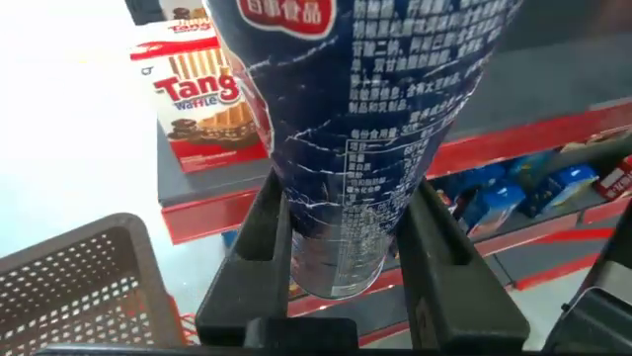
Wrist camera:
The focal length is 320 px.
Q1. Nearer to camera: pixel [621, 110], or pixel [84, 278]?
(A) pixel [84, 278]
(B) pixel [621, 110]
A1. A

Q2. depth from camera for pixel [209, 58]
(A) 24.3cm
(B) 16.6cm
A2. A

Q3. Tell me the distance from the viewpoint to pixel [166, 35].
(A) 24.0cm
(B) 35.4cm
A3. A

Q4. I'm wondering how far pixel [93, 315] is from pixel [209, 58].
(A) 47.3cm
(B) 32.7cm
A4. B

